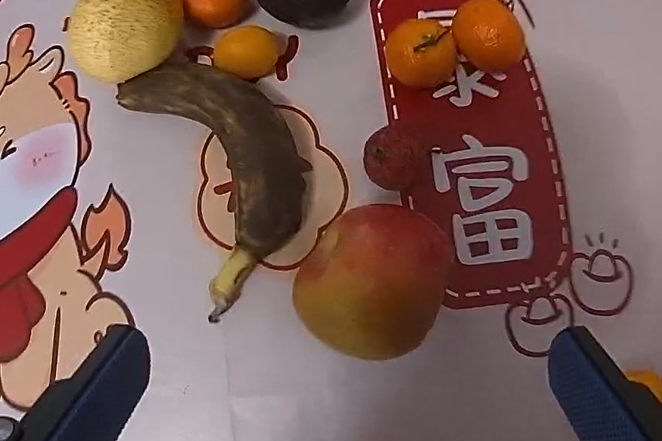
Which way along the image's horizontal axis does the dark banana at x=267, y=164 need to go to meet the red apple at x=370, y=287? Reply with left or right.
right
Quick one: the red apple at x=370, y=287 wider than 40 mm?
yep
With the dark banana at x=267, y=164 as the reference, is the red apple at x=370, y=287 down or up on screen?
down
